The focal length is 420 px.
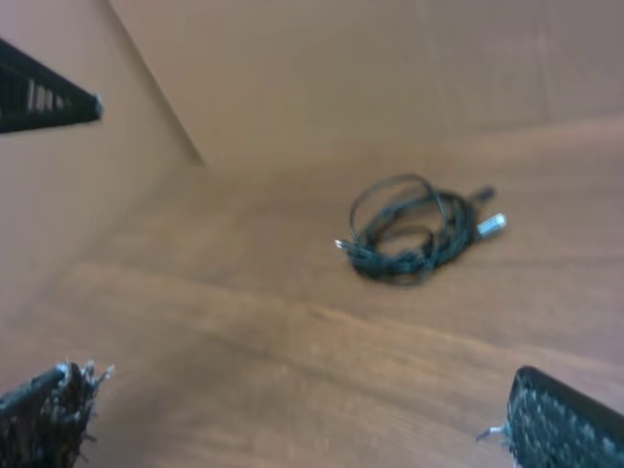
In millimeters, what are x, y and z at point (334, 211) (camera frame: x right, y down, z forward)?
(34, -35, 645)

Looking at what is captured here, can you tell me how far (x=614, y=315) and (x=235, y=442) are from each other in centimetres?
34.4

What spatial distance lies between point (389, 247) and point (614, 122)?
32.5 cm

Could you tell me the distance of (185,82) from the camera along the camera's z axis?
952mm

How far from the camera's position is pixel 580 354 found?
32.6 cm

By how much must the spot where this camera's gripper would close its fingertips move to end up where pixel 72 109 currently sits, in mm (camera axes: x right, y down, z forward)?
(-147, -111, 162)

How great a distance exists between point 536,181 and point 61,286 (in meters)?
0.894

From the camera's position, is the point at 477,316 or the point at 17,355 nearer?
the point at 477,316

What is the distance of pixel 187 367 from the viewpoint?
508 mm

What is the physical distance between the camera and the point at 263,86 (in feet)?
2.740

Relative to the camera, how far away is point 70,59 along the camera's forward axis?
92.3 cm

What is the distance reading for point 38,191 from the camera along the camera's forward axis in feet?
2.897

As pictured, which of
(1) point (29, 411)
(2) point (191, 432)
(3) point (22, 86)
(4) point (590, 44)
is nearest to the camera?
(1) point (29, 411)

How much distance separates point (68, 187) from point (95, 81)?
0.258 m

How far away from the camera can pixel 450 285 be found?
434 mm

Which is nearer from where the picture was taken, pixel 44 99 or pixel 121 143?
pixel 44 99

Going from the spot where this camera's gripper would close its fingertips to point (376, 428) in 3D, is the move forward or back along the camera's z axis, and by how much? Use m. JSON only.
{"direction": "forward", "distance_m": 0.253}

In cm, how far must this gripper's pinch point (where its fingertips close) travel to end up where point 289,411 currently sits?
33.0

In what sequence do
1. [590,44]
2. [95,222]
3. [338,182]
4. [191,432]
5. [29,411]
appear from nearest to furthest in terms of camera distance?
[29,411]
[191,432]
[590,44]
[338,182]
[95,222]

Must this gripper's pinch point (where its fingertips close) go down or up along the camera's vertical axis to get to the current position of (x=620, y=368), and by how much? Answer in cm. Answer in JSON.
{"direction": "down", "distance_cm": 6.3}

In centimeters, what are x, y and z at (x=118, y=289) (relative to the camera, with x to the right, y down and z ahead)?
(-34.7, 9.9, 75.1)

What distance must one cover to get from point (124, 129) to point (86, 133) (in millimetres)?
94

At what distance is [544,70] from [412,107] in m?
0.196

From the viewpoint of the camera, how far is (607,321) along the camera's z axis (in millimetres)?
336

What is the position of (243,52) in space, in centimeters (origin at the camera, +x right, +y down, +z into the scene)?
(-13.1, -34.8, 80.4)

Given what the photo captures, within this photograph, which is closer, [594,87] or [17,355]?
[594,87]

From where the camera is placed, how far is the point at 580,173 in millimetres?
483
